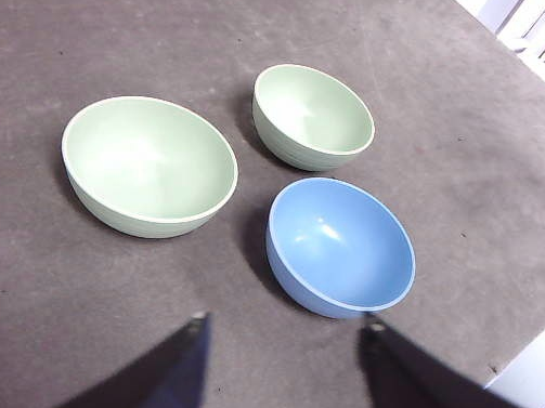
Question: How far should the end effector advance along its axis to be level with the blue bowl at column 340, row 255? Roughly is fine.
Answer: 32 centimeters

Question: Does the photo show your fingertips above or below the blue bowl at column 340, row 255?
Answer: Below

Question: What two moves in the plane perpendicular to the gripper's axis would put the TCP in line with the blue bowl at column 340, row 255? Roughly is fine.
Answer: Right: 5 centimeters / down: 12 centimeters

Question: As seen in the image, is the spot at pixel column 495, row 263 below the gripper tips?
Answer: No

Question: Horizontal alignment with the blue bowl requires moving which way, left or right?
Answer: Right

